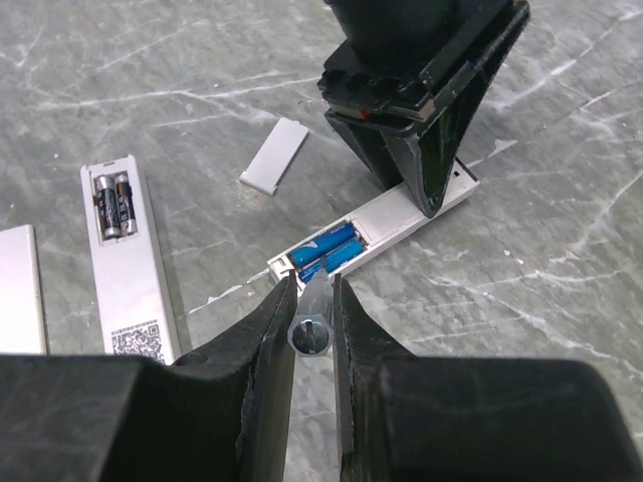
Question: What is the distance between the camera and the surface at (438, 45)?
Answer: ~7.1 inches

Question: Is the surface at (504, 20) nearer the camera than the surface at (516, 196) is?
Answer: yes

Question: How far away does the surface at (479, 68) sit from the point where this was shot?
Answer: ~7.7 inches

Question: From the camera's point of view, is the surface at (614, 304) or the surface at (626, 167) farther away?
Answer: the surface at (626, 167)

